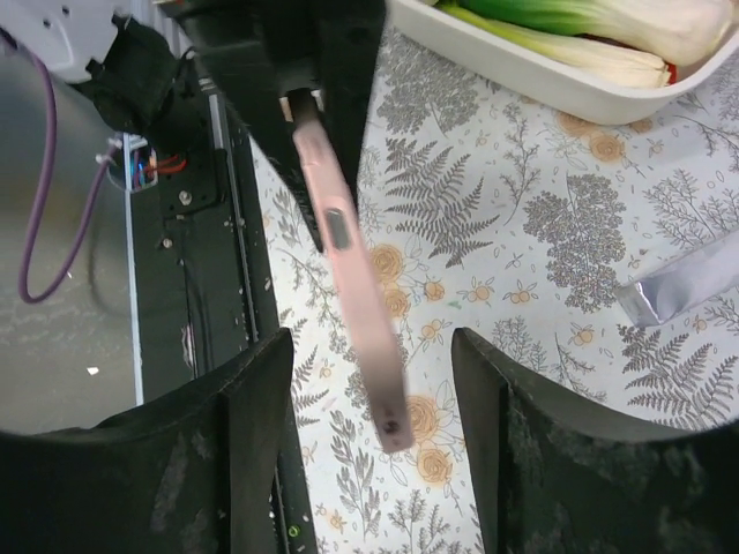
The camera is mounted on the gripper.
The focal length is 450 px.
Q: Tell me how long the pink phone case is, end to end.
Options: 231 mm | 144 mm
A: 144 mm
Q: Which one is deeper in the image, the pink phone case or the black rail?
Options: the black rail | the pink phone case
A: the black rail
Q: Now find how far the pink phone case at column 348, row 260 is from the black rail at column 198, row 242.
Options: 585 mm | 400 mm
A: 400 mm
Q: What's the grasp width for the pink phone case?
A: 11 mm
Q: From this vantage point, how far off is the floral tablecloth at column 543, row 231?
Options: 239 mm | 79 mm | 137 mm | 417 mm
A: 417 mm
